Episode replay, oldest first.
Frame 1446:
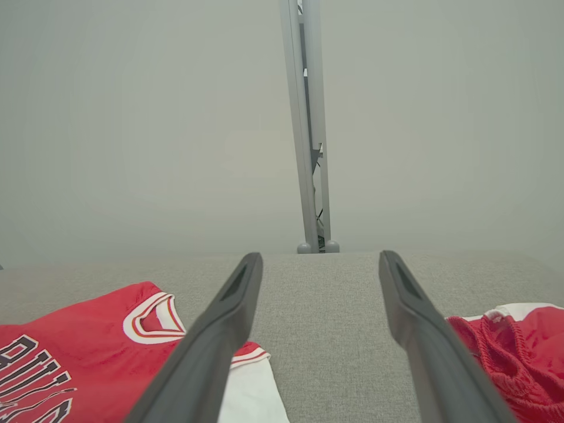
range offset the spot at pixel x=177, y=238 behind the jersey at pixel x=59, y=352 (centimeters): 54.5
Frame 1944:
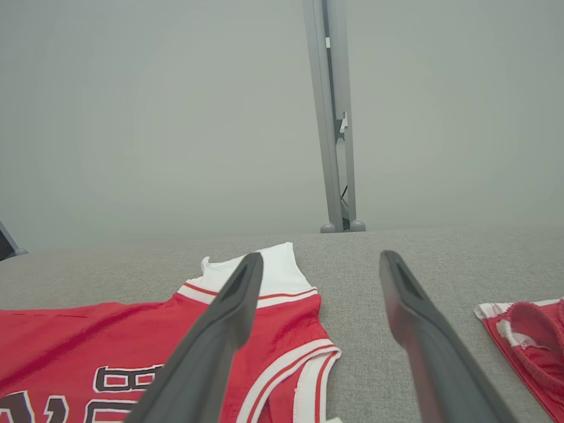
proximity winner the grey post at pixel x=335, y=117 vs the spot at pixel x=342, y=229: grey post at pixel x=335, y=117
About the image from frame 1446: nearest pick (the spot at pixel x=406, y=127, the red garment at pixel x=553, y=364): red garment at pixel x=553, y=364
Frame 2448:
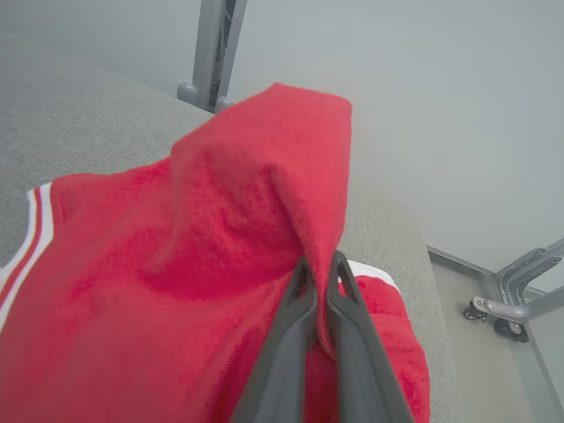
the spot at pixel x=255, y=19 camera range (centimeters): 53.4
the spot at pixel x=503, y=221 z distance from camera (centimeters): 70.0
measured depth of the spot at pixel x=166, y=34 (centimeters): 57.6
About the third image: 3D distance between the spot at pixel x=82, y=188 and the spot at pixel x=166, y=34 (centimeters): 49.0
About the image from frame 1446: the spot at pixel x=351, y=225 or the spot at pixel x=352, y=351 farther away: spot at pixel x=351, y=225
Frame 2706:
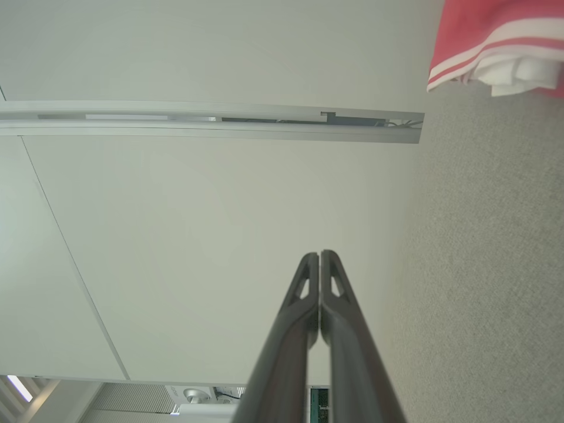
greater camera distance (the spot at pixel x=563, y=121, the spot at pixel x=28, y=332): spot at pixel x=28, y=332
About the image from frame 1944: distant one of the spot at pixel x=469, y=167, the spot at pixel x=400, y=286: spot at pixel x=469, y=167
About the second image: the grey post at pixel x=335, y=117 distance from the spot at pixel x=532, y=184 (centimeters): 46.3
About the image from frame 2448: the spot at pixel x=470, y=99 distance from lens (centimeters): 53.4
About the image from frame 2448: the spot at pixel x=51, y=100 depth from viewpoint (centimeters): 28.0
